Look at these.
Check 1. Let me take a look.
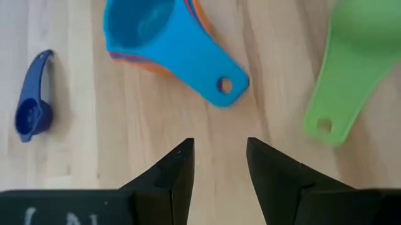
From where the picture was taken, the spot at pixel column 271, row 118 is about 16.8 centimeters away.
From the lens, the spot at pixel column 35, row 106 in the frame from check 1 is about 27.8 centimeters away.
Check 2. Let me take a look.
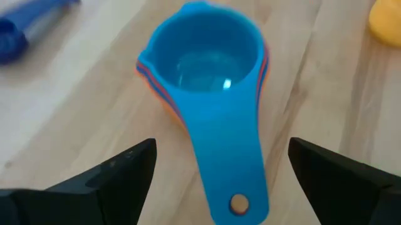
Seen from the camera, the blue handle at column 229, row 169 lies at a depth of 10.8 centimeters.
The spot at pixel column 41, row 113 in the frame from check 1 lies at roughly 25.6 centimeters from the camera.
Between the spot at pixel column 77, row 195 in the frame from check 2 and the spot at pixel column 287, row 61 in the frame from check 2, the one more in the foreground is the spot at pixel column 77, row 195 in the frame from check 2.
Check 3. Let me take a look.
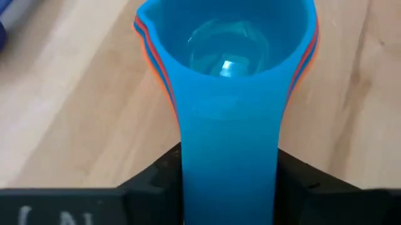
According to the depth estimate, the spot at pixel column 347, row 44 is 14.9 centimeters from the camera.
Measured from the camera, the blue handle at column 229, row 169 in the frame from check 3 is 7.5 centimeters away.
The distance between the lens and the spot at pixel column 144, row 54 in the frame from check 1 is 15.4 centimeters.
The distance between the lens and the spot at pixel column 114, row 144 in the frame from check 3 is 14.0 centimeters.
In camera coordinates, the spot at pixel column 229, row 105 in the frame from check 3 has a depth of 7.8 centimeters.
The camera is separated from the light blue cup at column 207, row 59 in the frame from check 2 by 16.2 centimeters.
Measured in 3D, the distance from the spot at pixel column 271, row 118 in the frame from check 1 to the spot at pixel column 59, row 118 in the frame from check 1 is 27.1 centimeters.
